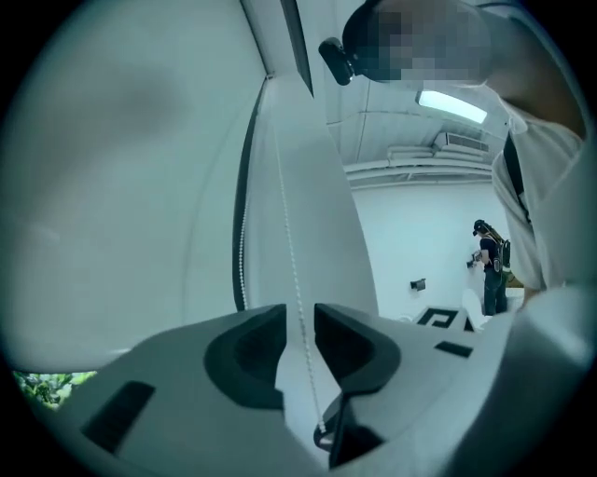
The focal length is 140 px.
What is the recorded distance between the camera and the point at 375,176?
1743 mm

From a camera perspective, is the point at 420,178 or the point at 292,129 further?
the point at 420,178

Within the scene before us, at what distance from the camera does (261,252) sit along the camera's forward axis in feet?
0.87

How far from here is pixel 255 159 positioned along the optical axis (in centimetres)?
35.1

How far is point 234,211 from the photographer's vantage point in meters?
0.27

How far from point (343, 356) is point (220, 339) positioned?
71 millimetres

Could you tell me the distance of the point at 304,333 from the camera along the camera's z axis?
0.652ft

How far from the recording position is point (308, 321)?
209 millimetres

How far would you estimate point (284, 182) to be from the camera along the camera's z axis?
1.003ft

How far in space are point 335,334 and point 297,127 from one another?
49.3 cm

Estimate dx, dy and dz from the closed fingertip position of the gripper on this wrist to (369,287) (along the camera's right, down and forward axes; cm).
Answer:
(10.6, 3.0, 9.7)

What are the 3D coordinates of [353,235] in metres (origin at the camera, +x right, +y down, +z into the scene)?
(0.095, -0.002, 0.239)

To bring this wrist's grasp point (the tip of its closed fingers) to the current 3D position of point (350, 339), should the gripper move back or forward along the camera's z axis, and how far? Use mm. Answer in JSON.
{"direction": "back", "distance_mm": 46}

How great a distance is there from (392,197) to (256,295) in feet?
7.79

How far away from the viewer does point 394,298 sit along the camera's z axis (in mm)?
1490

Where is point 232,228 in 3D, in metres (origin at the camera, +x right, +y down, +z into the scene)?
(-0.127, -0.015, 0.253)

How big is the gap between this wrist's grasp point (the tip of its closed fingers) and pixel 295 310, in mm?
132

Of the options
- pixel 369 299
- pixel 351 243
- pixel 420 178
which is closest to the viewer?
pixel 369 299

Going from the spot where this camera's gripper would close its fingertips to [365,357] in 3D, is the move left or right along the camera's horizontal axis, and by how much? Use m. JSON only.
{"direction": "right", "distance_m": 0.024}

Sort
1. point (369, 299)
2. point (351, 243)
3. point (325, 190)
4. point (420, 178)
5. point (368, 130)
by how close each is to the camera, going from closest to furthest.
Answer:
point (369, 299)
point (351, 243)
point (325, 190)
point (368, 130)
point (420, 178)

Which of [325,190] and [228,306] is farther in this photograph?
[325,190]

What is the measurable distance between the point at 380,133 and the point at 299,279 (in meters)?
2.10

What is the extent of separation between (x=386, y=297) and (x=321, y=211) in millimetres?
1820

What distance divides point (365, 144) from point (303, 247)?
2048mm

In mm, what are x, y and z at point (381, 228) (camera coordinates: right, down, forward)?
(1153, -110, 1799)

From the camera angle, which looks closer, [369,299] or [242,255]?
[369,299]

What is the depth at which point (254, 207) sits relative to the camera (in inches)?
11.82
